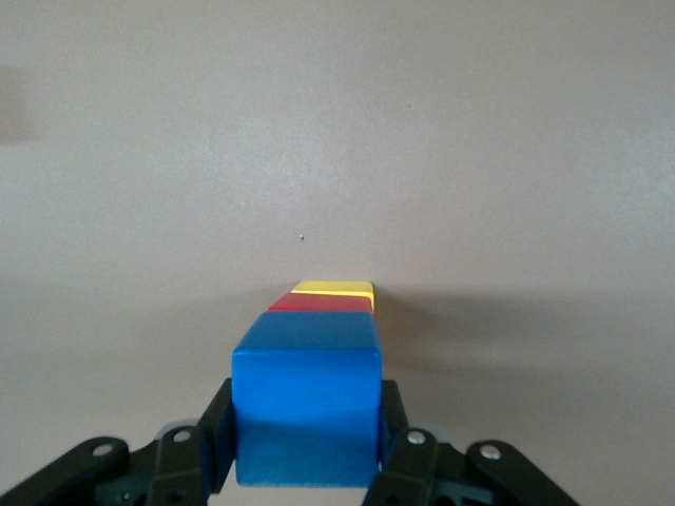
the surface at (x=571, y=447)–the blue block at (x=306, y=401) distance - 24 centimeters
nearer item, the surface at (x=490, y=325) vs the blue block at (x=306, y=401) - the blue block at (x=306, y=401)
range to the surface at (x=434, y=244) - 28 centimeters
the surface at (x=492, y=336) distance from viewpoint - 28 centimeters
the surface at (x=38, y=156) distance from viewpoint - 29 centimeters
